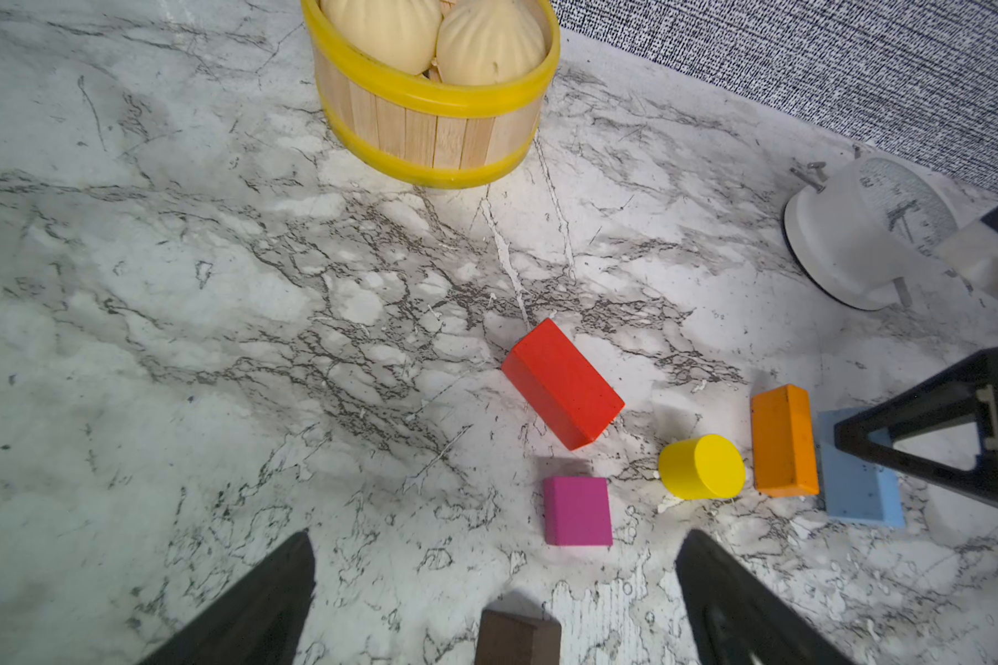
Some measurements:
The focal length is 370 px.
Q: To approach the red brick at (569, 393) from its side facing toward the gripper, should you come in from the right or left, in the camera's view?
A: left
Q: Of the narrow orange block at (783, 441) or the red brick at (569, 393), which one would someone be wrong to call the one on the left in this photo?
A: the narrow orange block
Q: As a diptych made by cutting this image in two, which panel shows the narrow orange block at (783, 441), left or right?
A: right
